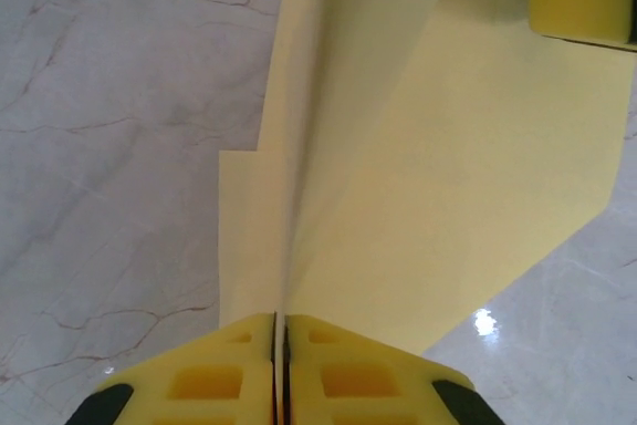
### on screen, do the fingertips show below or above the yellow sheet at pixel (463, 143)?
below

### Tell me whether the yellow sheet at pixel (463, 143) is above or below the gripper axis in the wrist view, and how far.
up 0.030 meters

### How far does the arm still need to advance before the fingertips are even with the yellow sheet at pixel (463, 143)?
0.036 meters

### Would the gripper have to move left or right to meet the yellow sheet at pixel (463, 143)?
right

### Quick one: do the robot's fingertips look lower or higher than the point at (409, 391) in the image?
higher

